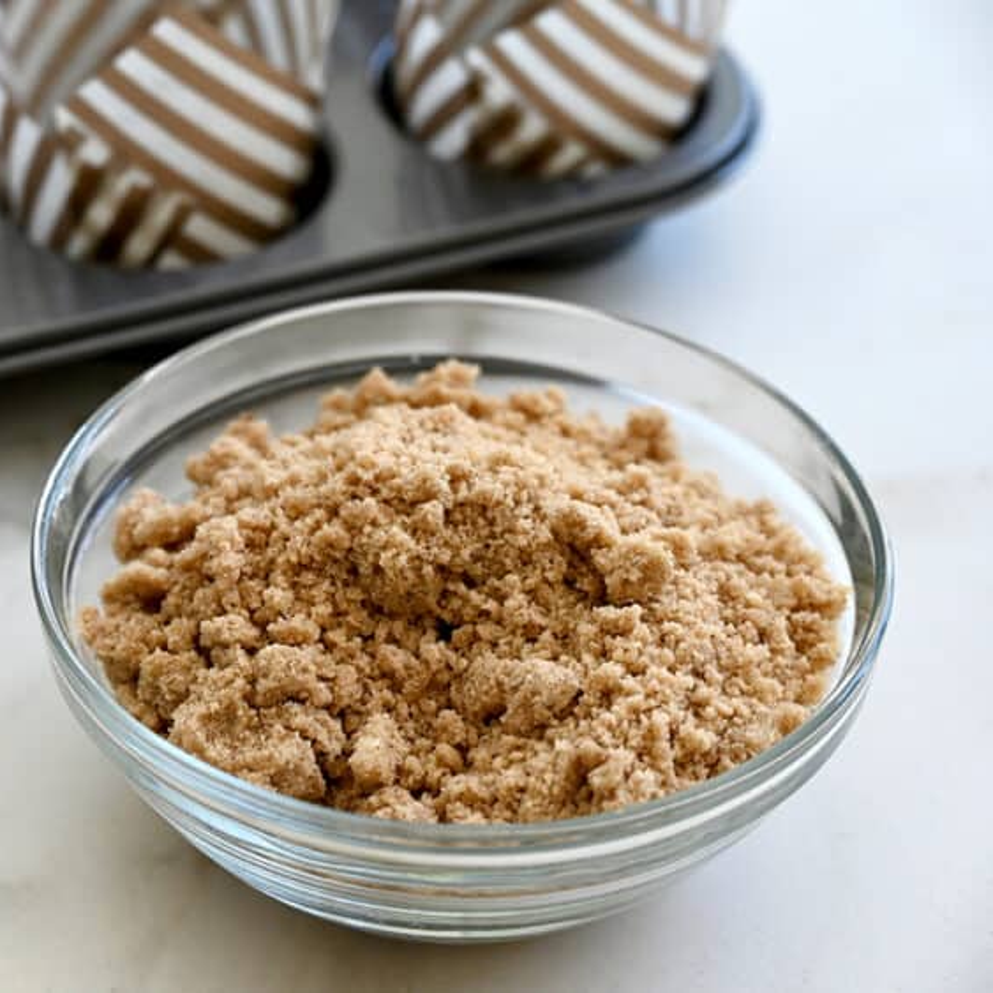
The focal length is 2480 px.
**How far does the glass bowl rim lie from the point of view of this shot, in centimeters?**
36.8 centimetres

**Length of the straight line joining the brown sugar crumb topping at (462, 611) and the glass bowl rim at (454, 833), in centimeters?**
5.2 centimetres

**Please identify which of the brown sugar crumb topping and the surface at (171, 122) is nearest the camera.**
the brown sugar crumb topping

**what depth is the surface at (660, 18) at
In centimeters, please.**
51.7 centimetres

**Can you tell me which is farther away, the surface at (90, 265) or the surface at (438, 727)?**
the surface at (90, 265)

